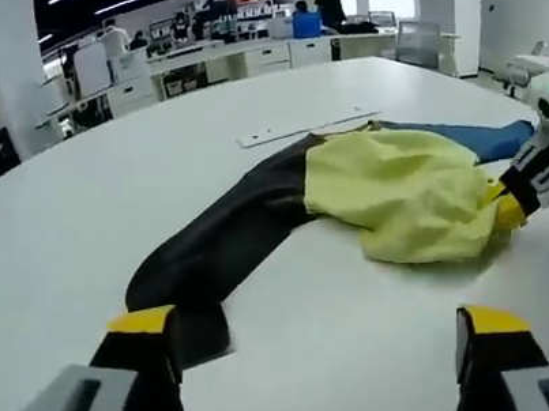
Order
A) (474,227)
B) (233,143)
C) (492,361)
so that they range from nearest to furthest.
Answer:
(492,361) → (474,227) → (233,143)

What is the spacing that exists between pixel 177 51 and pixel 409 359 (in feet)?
16.75

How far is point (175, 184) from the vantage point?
43.7cm

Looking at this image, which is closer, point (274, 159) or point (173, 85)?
point (274, 159)

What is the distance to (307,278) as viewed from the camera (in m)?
0.26

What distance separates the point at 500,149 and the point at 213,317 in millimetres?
483

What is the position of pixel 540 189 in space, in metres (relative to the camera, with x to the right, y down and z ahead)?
(0.236, -0.011, 0.176)

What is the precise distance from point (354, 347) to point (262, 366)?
71 millimetres

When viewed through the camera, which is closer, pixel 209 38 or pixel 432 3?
pixel 432 3

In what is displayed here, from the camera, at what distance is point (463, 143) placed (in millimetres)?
393

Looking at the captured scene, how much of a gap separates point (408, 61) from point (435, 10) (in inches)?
79.80

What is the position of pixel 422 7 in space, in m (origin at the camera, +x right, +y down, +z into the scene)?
(2.293, -3.225, 3.378)

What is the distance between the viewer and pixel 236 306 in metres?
0.24

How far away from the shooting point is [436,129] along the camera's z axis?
0.45 m

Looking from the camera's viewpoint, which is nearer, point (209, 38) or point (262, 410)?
point (262, 410)

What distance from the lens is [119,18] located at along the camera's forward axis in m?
4.70

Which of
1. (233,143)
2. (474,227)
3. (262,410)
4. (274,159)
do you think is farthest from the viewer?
(233,143)

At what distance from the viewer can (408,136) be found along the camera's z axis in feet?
1.28

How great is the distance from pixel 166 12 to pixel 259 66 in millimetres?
4693

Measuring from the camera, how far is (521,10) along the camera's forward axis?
240.8 cm

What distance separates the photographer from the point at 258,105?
2.294 feet

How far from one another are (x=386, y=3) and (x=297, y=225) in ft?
19.78

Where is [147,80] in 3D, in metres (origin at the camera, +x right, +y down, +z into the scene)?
(-1.021, -0.942, 1.947)
